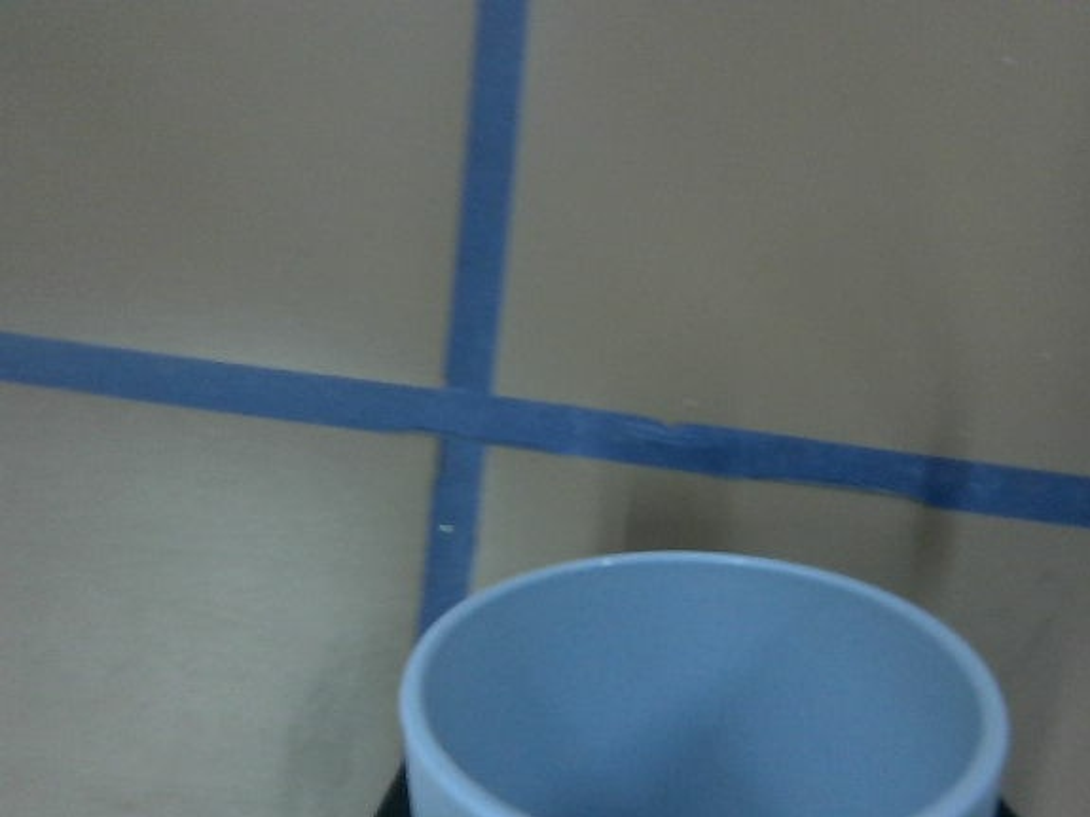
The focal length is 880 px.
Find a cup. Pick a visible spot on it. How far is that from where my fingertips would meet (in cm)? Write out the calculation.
Where the fingertips would meet: at (675, 772), depth: about 16.0 cm
Cup: at (647, 730), depth: about 15.1 cm
Forward = object depth - fingertip depth = 15.1 - 16.0 = -0.9 cm
Right of the fingertips: about -0.5 cm
Down from the fingertips: about -1.0 cm
Total distance = sqrt(forward^2 + right^2 + down^2) = sqrt((-0.9)^2 + (-0.5)^2 + (-1.0)^2) = 1.4 cm
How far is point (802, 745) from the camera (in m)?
0.14
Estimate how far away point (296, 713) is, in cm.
18.3
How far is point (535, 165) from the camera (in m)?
0.17
